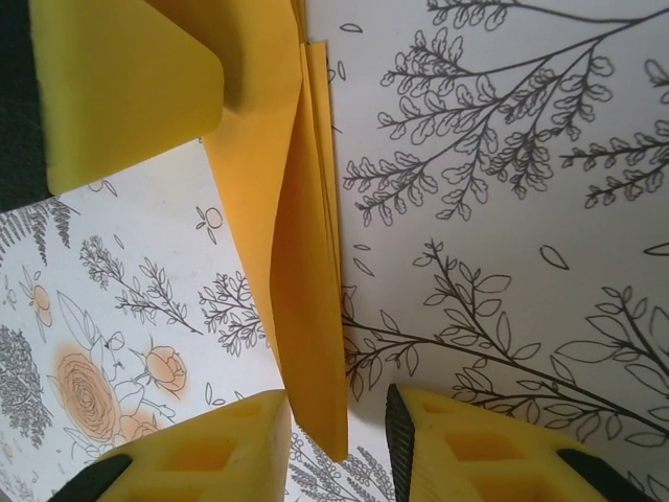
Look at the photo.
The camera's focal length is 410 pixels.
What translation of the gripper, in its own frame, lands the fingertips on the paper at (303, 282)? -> Left by 0.9 cm, up by 2.5 cm and forward by 1.3 cm
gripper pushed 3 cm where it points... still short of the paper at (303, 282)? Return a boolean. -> False
